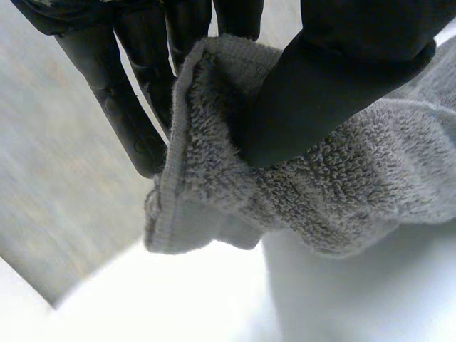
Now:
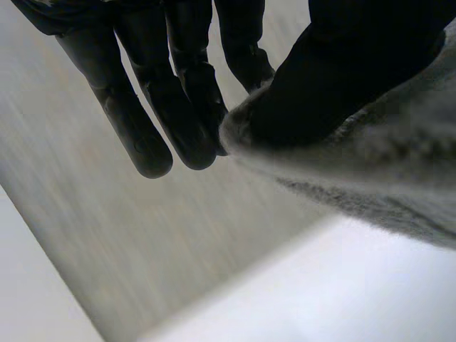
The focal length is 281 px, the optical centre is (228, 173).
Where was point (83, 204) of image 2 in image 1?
[6, 174]
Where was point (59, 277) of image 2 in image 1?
out of view
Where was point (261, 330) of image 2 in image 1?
[194, 276]
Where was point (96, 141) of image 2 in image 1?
[12, 105]
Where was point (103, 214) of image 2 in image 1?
[31, 184]
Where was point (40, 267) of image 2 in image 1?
out of view
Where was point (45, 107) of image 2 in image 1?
out of view
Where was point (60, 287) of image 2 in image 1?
out of view
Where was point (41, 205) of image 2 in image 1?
out of view
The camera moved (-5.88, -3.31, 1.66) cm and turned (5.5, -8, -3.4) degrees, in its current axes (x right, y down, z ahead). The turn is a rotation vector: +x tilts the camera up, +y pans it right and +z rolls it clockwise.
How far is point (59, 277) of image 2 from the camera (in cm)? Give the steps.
Match in image 1: out of view, so can't triangulate
Depth by eye ≈ 59.8 cm
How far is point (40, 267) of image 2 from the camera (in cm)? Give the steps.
Match in image 1: out of view, so can't triangulate
Depth by eye ≈ 56.8 cm
